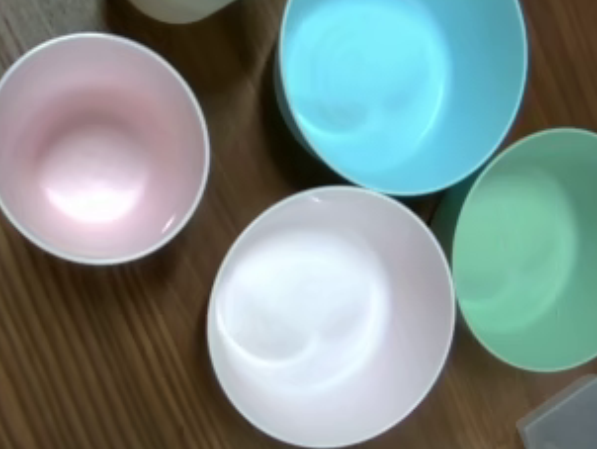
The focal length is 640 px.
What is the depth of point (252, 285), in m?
0.32
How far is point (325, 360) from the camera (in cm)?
33.5
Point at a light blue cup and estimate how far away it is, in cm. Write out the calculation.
Position in the image: (404, 50)
Edge pixels: (279, 65), (526, 65)
Apparent size = 526 − 279 = 247 px
Real size ≈ 11.4 cm
Depth = focal length × real size ÷ apparent size = 640 × 11.4 ÷ 247 = 29.5 cm
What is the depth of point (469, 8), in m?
0.30
